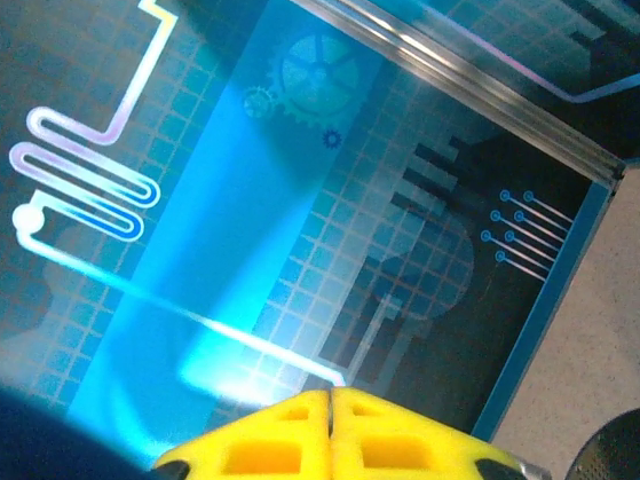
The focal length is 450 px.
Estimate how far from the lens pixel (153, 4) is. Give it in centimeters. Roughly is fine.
62 centimeters, roughly.
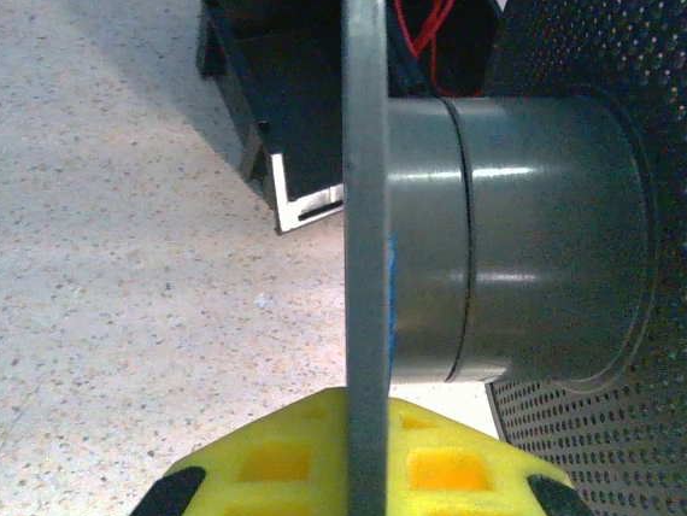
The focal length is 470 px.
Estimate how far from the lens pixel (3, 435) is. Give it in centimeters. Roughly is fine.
27 centimeters, roughly.
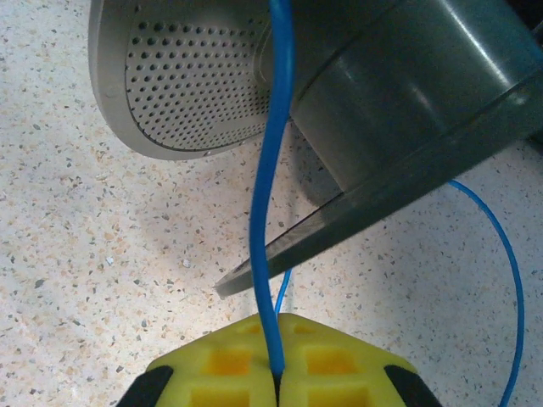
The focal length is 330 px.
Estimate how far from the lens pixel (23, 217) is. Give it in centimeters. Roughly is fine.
18 centimeters, roughly.
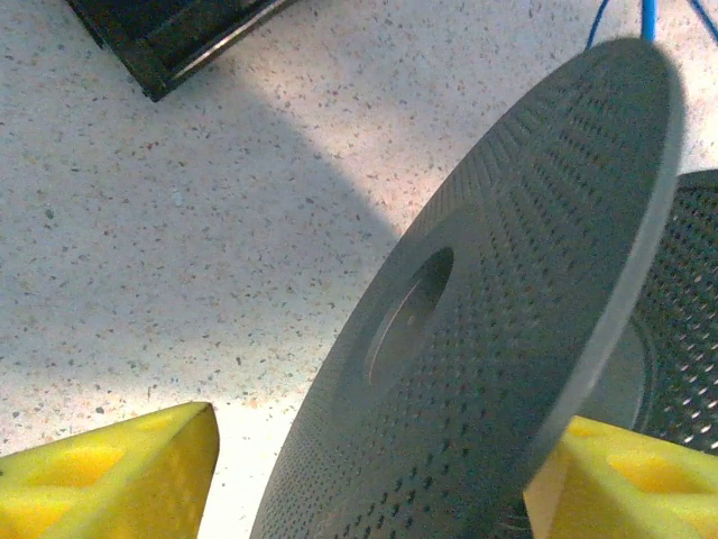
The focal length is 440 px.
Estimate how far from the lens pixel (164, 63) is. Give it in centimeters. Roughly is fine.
21 centimeters, roughly.
